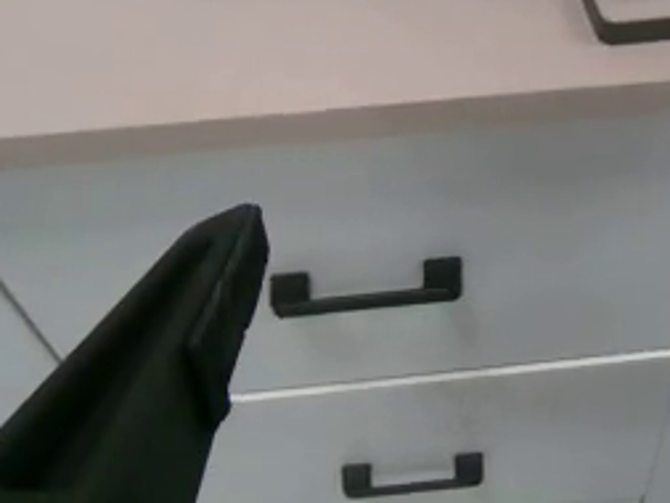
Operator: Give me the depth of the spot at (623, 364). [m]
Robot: 0.538 m
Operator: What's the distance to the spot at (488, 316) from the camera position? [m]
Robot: 0.504 m
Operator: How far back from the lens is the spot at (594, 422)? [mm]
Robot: 594 mm
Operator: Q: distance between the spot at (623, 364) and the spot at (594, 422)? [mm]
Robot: 75 mm
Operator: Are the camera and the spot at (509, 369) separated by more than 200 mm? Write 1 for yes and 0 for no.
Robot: 1
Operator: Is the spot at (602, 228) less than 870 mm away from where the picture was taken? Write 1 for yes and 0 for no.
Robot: 1
